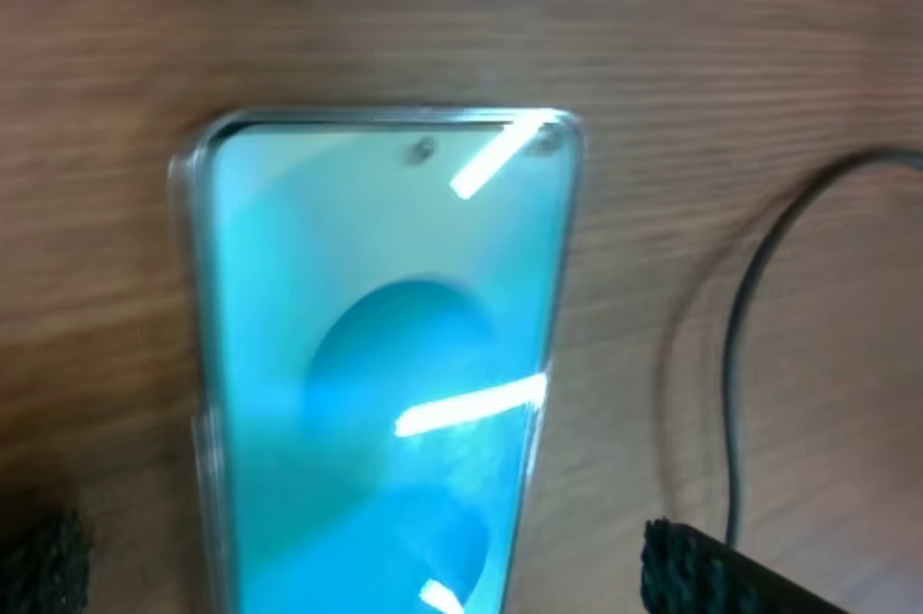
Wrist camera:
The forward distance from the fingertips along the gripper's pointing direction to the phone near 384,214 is 0.03 m.
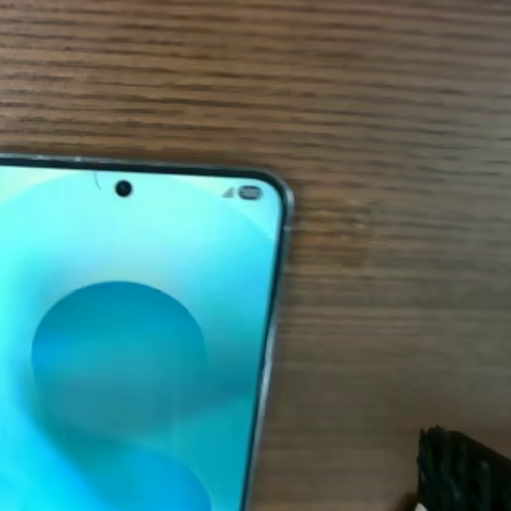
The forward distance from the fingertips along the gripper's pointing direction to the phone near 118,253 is 0.03 m.
